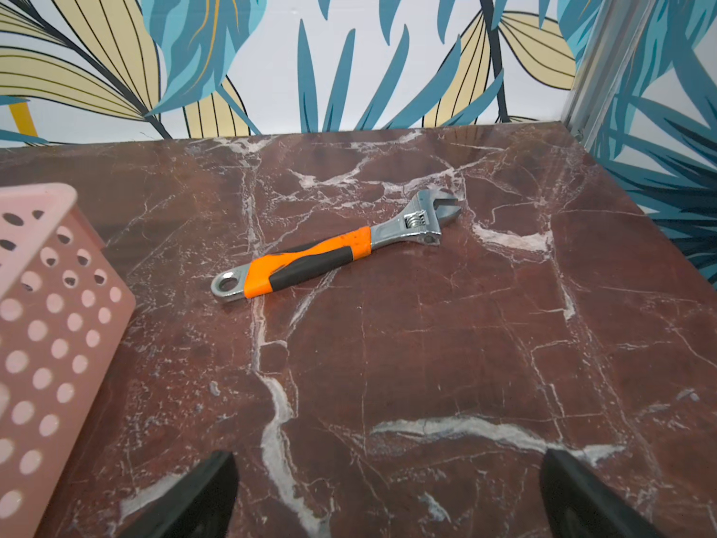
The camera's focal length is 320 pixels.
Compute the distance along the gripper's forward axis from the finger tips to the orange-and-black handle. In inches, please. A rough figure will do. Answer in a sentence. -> The approach-axis offset between the TCP and the orange-and-black handle is 6 in.
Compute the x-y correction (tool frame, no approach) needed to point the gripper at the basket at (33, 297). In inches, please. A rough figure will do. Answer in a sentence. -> Lining the jaws up with the basket requires a translation of 6 in left and 1 in up.
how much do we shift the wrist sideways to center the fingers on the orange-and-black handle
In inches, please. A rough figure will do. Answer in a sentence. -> The side offset from the fingertips to the orange-and-black handle works out to 3 in left.
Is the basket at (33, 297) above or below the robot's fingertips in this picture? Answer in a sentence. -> The basket at (33, 297) appears above the robot's fingertips in the picture.
